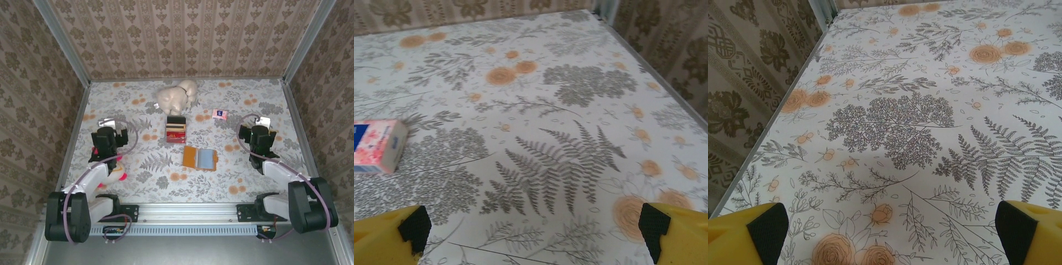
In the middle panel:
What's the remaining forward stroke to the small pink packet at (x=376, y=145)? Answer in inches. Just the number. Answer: 4
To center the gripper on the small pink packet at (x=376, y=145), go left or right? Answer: left
